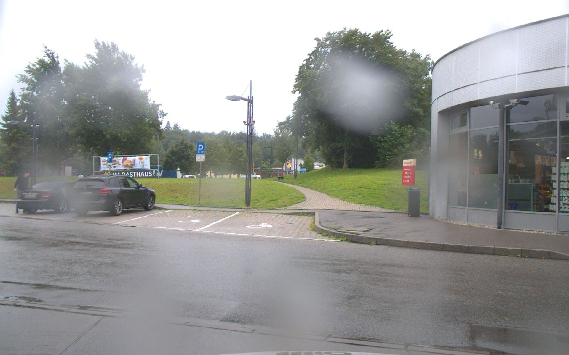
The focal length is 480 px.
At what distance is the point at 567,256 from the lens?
9361 mm

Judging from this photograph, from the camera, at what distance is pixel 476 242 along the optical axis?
34.2 feet

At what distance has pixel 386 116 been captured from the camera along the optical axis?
44.1m

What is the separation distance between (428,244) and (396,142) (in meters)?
31.4

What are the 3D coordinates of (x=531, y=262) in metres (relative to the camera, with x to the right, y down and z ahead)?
(4.53, 1.58, 8.94)

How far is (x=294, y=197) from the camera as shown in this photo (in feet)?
82.9

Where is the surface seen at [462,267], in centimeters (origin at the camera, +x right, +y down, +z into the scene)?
(303, 155, 837)

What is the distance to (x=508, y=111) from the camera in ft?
45.8

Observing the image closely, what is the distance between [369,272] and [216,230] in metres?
7.41

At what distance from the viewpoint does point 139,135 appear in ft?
176

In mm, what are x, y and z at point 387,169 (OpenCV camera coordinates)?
(8317, -388, 40501)

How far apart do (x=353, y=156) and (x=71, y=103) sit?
31.4 m

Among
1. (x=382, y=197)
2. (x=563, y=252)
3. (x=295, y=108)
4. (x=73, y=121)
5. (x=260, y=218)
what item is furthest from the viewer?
(x=73, y=121)

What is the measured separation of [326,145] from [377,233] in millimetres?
41884

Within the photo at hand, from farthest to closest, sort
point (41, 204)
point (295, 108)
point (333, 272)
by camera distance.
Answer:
point (295, 108), point (41, 204), point (333, 272)

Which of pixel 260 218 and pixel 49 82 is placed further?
pixel 49 82

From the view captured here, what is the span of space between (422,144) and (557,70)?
29250 mm

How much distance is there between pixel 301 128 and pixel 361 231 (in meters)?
34.0

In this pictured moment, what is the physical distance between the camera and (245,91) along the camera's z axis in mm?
22725

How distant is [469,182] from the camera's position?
1519 cm

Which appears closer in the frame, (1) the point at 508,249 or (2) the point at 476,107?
(1) the point at 508,249

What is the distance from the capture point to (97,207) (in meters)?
19.4

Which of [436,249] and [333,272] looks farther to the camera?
[436,249]
